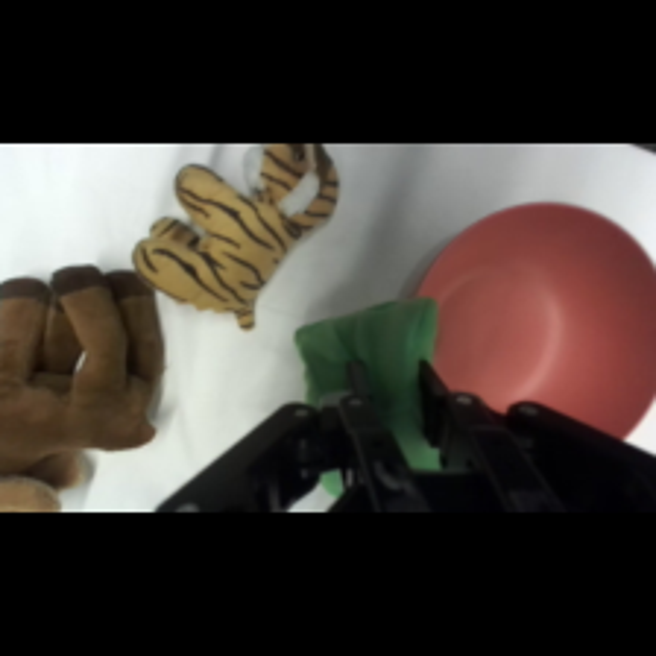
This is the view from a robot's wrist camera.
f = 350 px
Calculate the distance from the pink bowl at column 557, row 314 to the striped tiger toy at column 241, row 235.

246 millimetres

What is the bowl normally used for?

It is normally used for holding food or small items.

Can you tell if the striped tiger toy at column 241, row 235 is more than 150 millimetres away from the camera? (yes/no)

yes

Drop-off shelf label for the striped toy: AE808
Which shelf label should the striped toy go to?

Shelf label AE808

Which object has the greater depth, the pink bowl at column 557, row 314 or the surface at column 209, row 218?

the pink bowl at column 557, row 314

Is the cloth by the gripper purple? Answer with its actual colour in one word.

Green

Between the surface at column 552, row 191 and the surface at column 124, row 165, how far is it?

328 millimetres

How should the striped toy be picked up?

Gently, by its soft body

